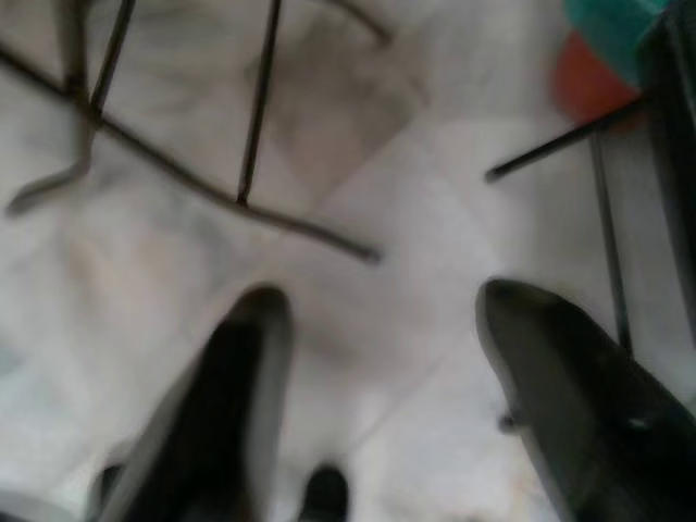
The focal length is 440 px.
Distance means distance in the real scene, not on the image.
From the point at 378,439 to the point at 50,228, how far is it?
0.668 metres

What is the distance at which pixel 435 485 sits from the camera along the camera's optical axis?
623 mm

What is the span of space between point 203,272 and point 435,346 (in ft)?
1.282

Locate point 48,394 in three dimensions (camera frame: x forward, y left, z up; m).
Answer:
(0.671, 0.458, -0.204)

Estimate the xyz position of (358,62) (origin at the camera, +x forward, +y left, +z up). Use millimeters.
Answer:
(848, -21, 386)

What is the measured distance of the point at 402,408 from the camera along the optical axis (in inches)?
25.63

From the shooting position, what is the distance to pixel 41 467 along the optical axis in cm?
64.0

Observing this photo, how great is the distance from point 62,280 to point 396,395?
590 mm

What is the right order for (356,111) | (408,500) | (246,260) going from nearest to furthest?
(408,500), (246,260), (356,111)

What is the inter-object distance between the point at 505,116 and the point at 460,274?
328mm

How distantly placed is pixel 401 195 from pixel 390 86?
22.6cm

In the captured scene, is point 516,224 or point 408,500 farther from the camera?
point 516,224

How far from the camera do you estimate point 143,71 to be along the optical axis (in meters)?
0.850

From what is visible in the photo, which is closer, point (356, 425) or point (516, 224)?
point (356, 425)

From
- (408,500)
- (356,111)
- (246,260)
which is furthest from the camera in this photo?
(356,111)

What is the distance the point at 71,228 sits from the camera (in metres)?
0.772

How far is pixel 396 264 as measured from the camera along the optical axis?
72.2 cm

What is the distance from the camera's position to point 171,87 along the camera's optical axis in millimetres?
839

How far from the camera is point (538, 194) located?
77.1 cm

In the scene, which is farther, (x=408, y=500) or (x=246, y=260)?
(x=246, y=260)

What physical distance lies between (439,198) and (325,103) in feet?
0.931

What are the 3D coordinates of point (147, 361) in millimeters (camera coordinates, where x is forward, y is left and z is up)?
(679, 310, -156)

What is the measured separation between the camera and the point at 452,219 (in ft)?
2.472
